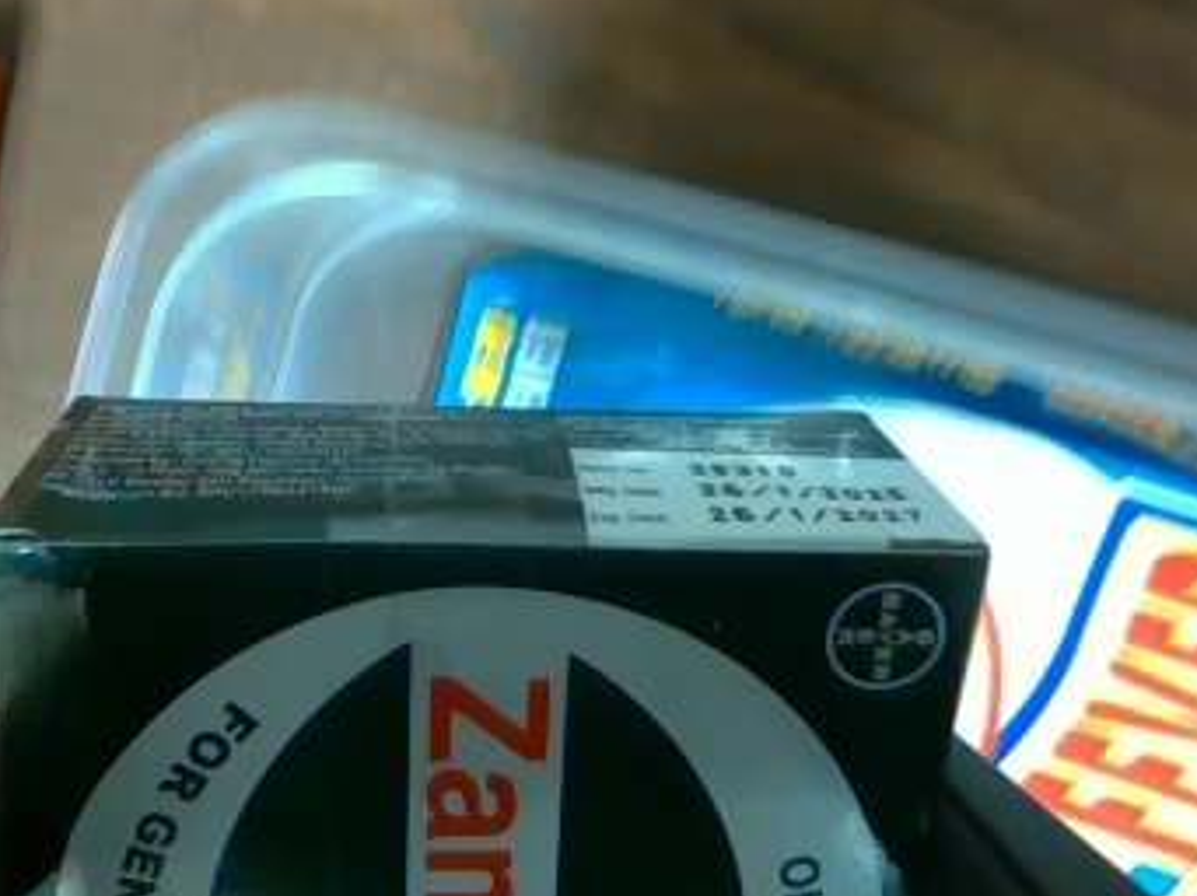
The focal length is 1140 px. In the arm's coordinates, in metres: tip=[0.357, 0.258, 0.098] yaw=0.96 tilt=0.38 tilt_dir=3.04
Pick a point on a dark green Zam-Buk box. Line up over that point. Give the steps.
Dark green Zam-Buk box: pixel (477, 680)
Spot straight below the gripper: (477, 790)
Error right in the image: about 0.005 m
Error up in the image: about 0.018 m
Image right, in the arm's axes = (cos(yaw), sin(yaw)) = (cos(0.96), sin(0.96)) = (0.574, 0.819)
Image up, in the arm's axes = (-sin(yaw), cos(yaw)) = (-0.819, 0.574)
Move = error right * image right + error up * image up = 0.005 * (0.574, 0.819) + 0.018 * (-0.819, 0.574) = (-0.012, 0.014) m
Goal = tip + move = (0.357, 0.258) + (-0.012, 0.014) = (0.345, 0.272) m
Length of the move = sqrt((-0.012)^2 + 0.014^2) = 0.018 m
Lined up before moving (within 0.02 m)? 0.018 < 0.02, so yes
